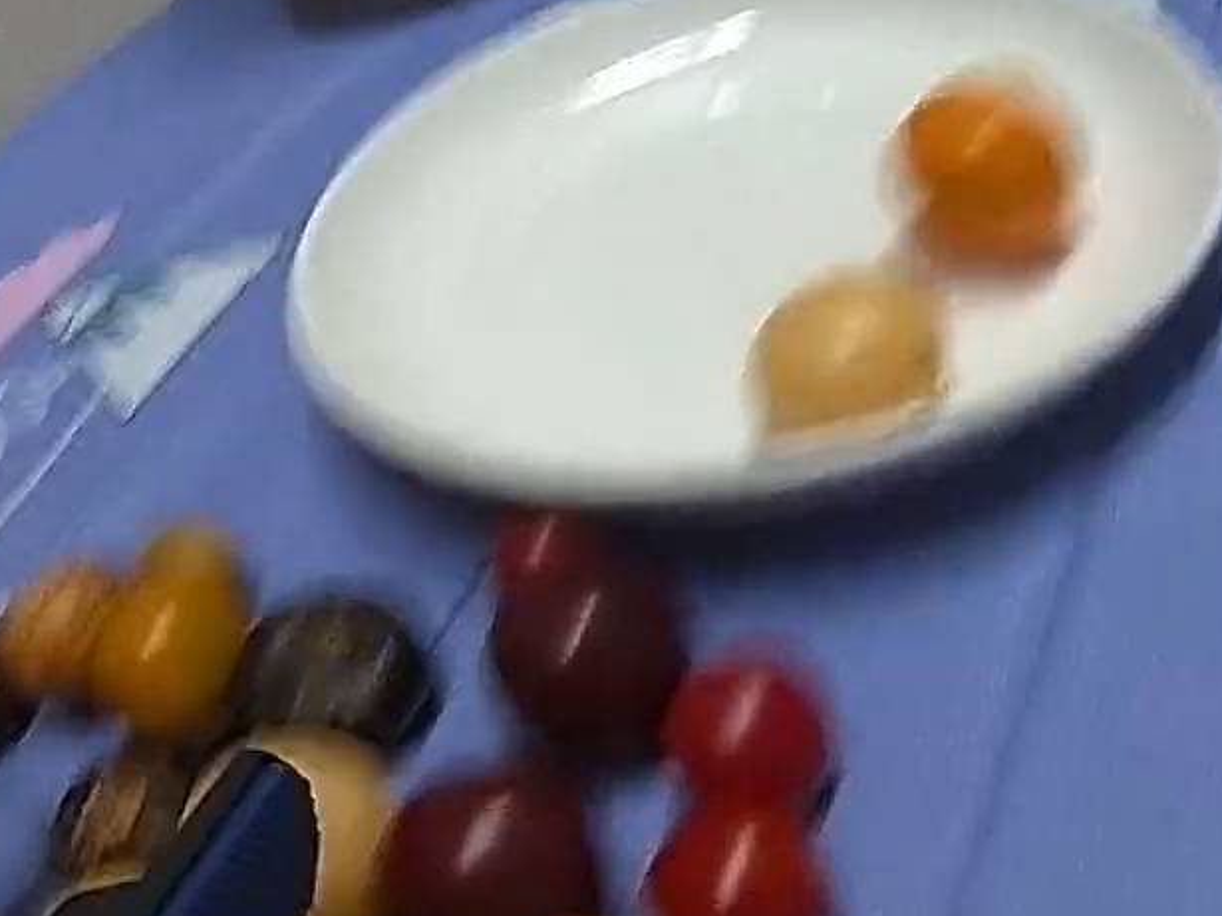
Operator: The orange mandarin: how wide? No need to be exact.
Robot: about 2in
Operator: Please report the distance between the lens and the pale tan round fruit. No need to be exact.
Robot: about 10in
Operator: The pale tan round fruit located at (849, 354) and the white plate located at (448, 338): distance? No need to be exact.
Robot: about 5in
